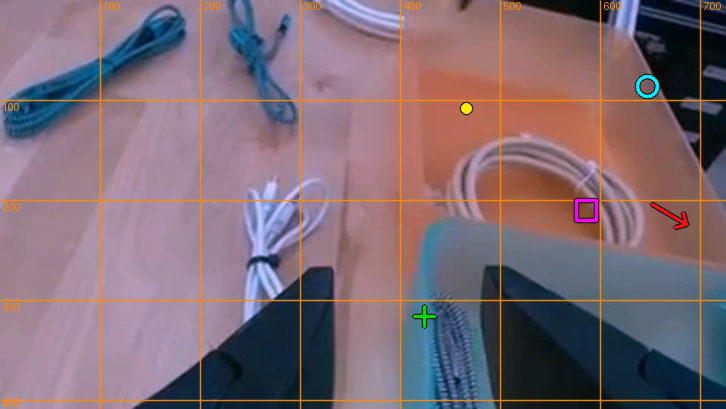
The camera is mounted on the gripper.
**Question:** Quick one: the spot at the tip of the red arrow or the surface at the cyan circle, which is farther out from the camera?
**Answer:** surface at the cyan circle

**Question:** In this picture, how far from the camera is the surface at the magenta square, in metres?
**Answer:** 0.475

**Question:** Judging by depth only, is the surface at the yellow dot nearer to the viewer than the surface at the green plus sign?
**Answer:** nope

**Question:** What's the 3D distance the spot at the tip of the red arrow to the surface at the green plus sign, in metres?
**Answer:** 0.212

